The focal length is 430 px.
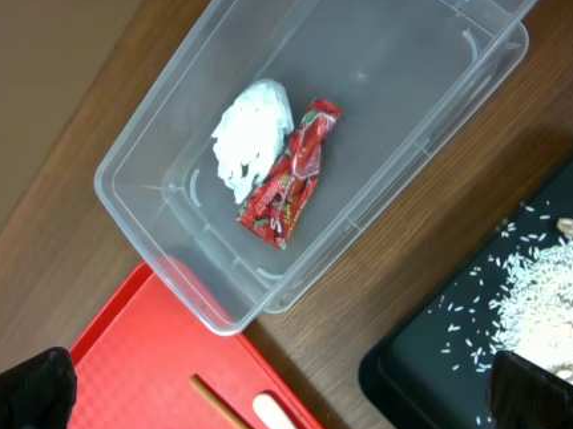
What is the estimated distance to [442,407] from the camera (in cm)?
35.2

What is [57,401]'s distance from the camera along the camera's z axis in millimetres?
88

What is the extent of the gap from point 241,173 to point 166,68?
0.377ft

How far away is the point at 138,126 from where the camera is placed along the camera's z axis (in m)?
0.353

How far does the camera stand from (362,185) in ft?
1.237

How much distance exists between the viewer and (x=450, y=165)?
0.355 meters

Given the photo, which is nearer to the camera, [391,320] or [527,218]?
[527,218]

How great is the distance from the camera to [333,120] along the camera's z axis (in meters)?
0.376

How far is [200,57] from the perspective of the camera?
34.8 cm

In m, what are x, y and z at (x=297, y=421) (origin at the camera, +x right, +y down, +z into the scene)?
(0.010, 0.189, 0.392)

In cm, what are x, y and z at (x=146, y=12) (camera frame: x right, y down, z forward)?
(-15.4, -22.3, 47.0)

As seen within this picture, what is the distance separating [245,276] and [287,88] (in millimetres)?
183

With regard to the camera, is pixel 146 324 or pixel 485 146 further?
pixel 146 324

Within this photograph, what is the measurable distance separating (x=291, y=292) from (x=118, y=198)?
0.567 ft

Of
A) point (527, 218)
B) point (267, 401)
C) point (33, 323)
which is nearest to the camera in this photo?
point (527, 218)

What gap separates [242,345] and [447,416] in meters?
0.188

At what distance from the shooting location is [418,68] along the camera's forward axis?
362 millimetres

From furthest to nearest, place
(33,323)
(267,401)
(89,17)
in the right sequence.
(33,323) > (89,17) > (267,401)

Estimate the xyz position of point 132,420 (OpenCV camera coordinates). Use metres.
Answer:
(-0.167, 0.223, 0.463)

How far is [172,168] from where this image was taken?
0.436 m

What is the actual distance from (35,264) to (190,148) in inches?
10.53

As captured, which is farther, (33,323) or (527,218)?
(33,323)

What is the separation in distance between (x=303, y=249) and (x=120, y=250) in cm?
21.9
